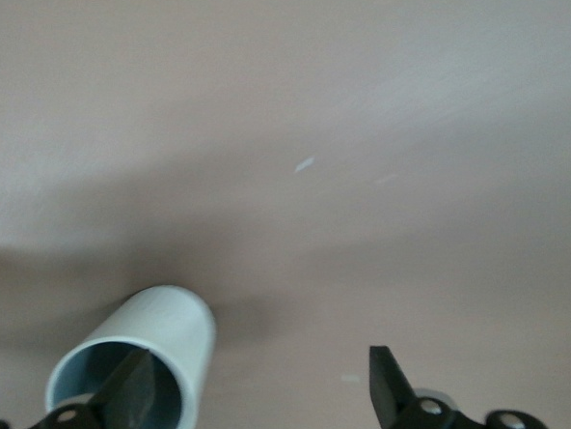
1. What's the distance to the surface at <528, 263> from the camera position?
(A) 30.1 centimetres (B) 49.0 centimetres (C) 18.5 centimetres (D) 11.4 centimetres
(A)
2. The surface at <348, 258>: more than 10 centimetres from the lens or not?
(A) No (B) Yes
(B)
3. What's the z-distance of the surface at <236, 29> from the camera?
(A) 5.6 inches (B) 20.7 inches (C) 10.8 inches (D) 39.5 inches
(C)
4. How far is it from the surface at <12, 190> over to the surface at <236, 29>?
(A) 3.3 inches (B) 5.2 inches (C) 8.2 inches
(C)
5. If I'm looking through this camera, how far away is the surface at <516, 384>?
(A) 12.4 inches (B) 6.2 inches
(A)
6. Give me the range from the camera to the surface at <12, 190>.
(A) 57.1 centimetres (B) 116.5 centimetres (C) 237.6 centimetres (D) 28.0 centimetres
(D)
